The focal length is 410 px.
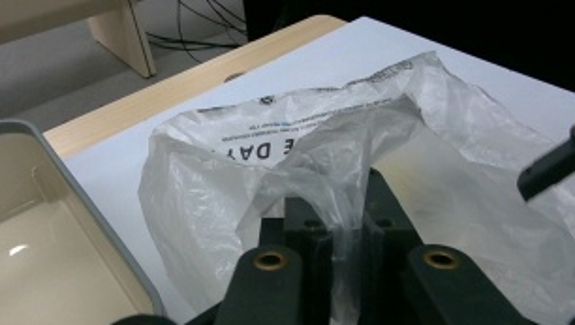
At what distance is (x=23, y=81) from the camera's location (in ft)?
6.332

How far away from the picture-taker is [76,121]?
515mm

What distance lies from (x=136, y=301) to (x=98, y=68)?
198.0 centimetres

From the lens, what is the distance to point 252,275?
0.067 meters

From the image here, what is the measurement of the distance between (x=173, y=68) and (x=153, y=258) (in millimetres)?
1754

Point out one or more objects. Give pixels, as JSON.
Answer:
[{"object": "film", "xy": [275, 147]}]

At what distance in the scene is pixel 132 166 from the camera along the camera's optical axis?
42.2 centimetres

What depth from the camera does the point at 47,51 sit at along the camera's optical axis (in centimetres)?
214.9

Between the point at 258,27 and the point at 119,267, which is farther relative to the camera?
the point at 258,27

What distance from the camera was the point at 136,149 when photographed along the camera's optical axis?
1.453 feet

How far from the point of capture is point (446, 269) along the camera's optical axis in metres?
0.068

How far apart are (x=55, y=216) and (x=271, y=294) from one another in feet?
1.224

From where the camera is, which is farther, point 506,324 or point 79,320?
point 79,320

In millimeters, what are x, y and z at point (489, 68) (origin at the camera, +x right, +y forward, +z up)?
(268, 534, 125)

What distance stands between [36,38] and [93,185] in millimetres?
2329

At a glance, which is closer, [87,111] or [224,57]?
[224,57]

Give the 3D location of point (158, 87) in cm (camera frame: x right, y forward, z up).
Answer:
(-17.9, 57.2, 10.4)

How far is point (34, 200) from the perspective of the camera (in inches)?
14.98
